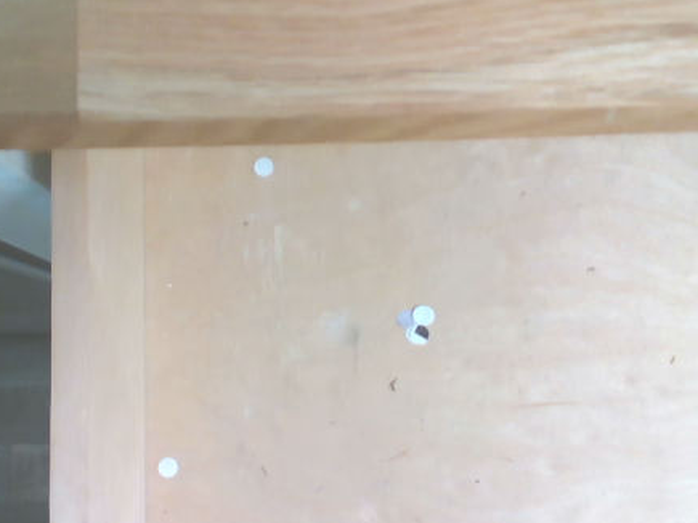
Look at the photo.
i need the depth for the point at 653,255
Round it.
Roughly 40 centimeters
How far is it from the point at 657,316 over to the point at 167,15? Round it.
Roughly 26 centimeters
Now determine: the point at 554,331 or the point at 634,45, which is farther from the camera?
The point at 554,331
